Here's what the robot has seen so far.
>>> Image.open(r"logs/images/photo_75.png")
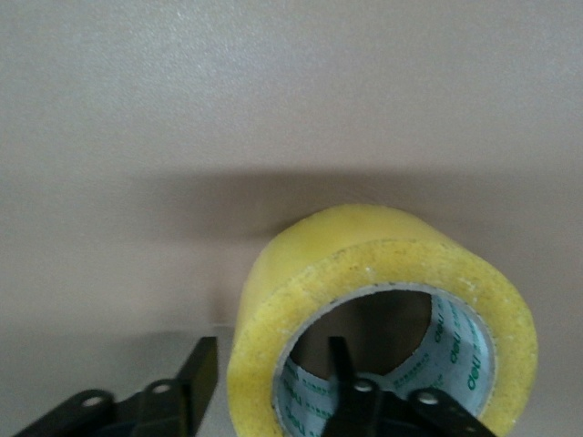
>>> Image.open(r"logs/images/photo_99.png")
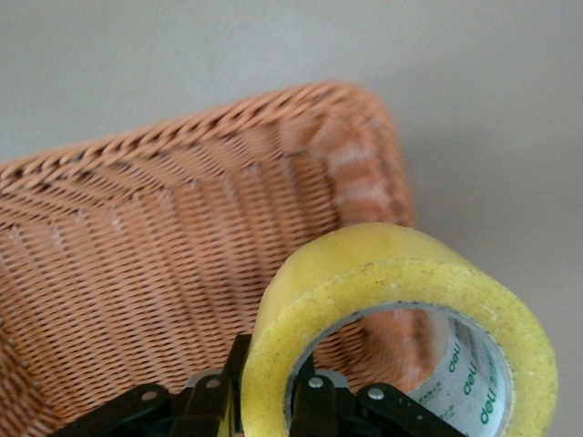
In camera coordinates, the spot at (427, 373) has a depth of 221 mm.
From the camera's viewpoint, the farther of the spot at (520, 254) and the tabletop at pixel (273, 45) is the spot at (520, 254).
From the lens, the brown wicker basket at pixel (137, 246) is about 257 mm away.
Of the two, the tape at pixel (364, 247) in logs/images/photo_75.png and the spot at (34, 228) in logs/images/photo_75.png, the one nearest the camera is the tape at pixel (364, 247) in logs/images/photo_75.png.
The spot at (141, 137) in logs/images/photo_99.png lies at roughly 183 mm from the camera.
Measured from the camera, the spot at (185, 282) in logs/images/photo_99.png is 266 mm away.
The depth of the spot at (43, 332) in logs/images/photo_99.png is 275 mm.
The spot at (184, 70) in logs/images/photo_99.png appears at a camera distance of 231 mm.
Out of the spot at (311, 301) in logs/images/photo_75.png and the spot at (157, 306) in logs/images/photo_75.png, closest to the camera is the spot at (311, 301) in logs/images/photo_75.png.
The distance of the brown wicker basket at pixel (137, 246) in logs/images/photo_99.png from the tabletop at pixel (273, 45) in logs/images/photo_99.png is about 169 mm.
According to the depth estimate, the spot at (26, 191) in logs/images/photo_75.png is 141 mm from the camera.
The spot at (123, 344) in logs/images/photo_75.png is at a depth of 163 mm.
